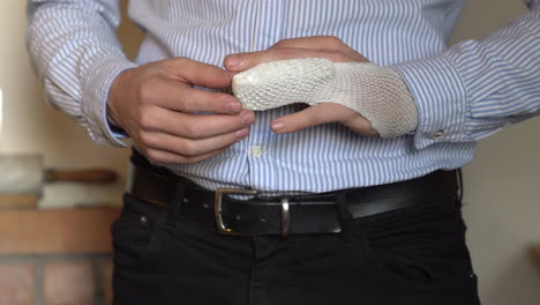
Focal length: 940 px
What's the grasp width for the black leather belt at (286, 205) in metres? Use a full sentence.
For the black leather belt at (286, 205), the width is 0.040 metres.
Which has the bigger maximum extent, the silver belt buckle at (246, 193) or the belt loop at (344, 215)? Use a full sentence.
Setting the silver belt buckle at (246, 193) against the belt loop at (344, 215), the bigger one is the silver belt buckle.
Find the true width of the belt loop at (344, 215). Report lengths in metres. Use a full sentence.
Edge to edge, the belt loop at (344, 215) spans 0.013 metres.
Give an estimate of the distance between the black leather belt at (286, 205) and the silver belt buckle at (246, 193). Report lengths in metres. Reply in plain English.
Straight-line distance, the black leather belt at (286, 205) to the silver belt buckle at (246, 193): 0.044 metres.
